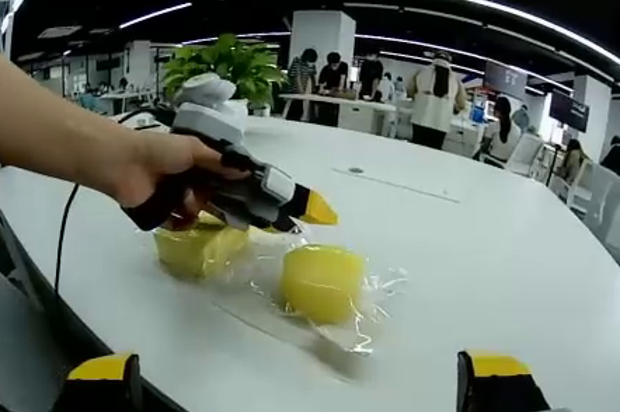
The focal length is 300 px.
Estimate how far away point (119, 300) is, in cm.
24.9
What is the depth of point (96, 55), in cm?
459.5
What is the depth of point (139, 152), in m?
0.184
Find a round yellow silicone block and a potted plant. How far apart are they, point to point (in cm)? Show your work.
Round yellow silicone block: pixel (320, 275), depth ≈ 25.8 cm
Potted plant: pixel (243, 63), depth ≈ 73.7 cm
Gap across the image ≈ 53.7 cm
Depth gap = 73.7 - 25.8 = 47.9 cm
Distance = √(gap across the image² + depth gap²) = √(53.7² + 47.9²) = 72.0 cm
